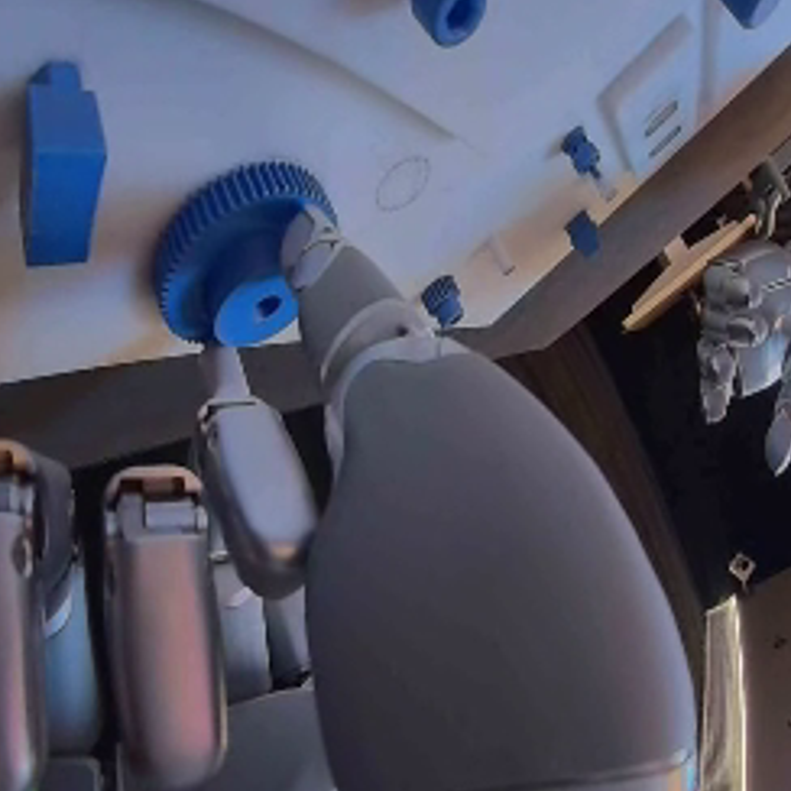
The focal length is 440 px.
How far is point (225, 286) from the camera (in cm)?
11.6
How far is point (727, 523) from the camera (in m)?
2.113
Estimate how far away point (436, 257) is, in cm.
21.4
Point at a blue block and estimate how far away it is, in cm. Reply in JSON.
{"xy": [63, 163], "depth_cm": 5.5}
